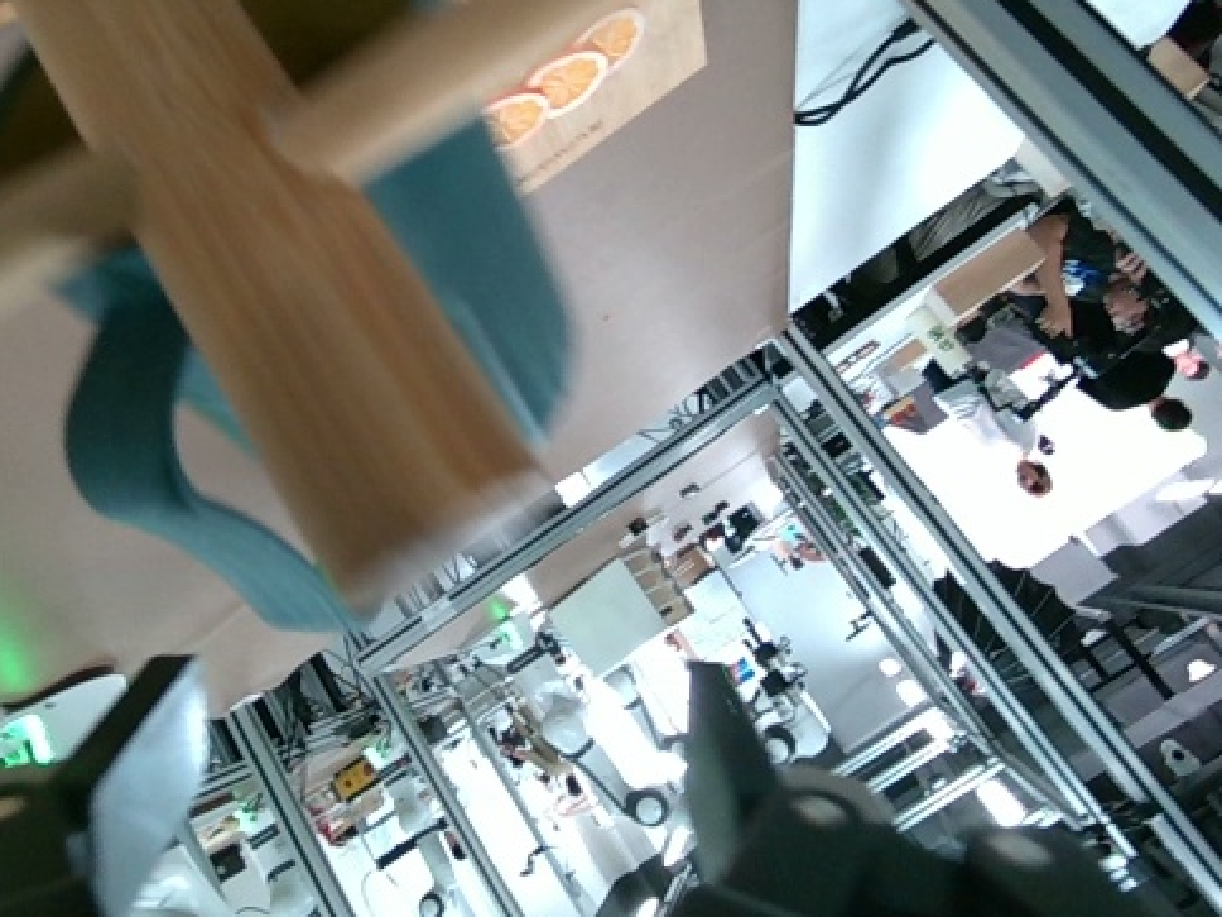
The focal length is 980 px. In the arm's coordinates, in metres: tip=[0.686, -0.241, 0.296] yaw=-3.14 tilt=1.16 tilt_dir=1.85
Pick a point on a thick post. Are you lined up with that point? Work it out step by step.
Thick post: at (228, 210)
Going straight down, the gripper lands: above the picture
Gap right in the picture ≈ 0.011 m
Gap up in the picture ≈ 0.090 m, ignoring height (the point only appears below the landing spot because of the viewpoint)
Picture right, in the arm's axes = (cos(yaw), sin(yaw)) = (cos(-3.14), sin(-3.14)) = (-1.000, -0.002)
Picture up, in the arm's axes = (-sin(yaw), cos(yaw)) = (0.002, -1.000)
Move = gap right * picture right + gap up * picture up = 0.011 * (-1.000, -0.002) + 0.090 * (0.002, -1.000) = (-0.011, -0.090) m
Goal = tip + move = (0.686, -0.241) + (-0.011, -0.090) = (0.675, -0.331) m
Distance to move = sqrt((-0.011)^2 + (-0.090)^2) = 0.091 m
Lined up (within 0.02 m)? 0.091 >= 0.02, so no
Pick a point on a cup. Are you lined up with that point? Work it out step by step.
Cup: at (480, 236)
Going straight down, the gripper lands: above the picture
Gap right in the picture ≈ 0.041 m
Gap up in the picture ≈ 0.056 m, ignoring height (the point only appears below the landing spot because of the viewpoint)
Picture right, in the arm's axes = (cos(yaw), sin(yaw)) = (cos(-3.14), sin(-3.14)) = (-1.000, -0.002)
Picture up, in the arm's axes = (-sin(yaw), cos(yaw)) = (0.002, -1.000)
Move = gap right * picture right + gap up * picture up = 0.041 * (-1.000, -0.002) + 0.056 * (0.002, -1.000) = (-0.041, -0.056) m
Goal = tip + move = (0.686, -0.241) + (-0.041, -0.056) = (0.645, -0.297) m
Distance to move = sqrt((-0.041)^2 + (-0.056)^2) = 0.069 m
Lined up (within 0.02 m)? 0.069 >= 0.02, so no
